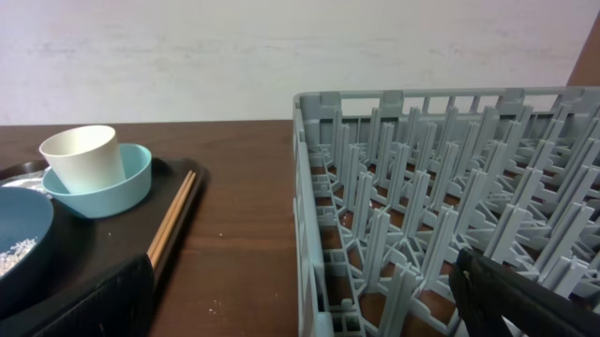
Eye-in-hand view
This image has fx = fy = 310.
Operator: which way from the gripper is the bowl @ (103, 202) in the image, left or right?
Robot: Left
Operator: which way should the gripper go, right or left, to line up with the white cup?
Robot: Left
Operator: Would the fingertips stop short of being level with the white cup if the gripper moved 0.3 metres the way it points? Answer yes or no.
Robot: No
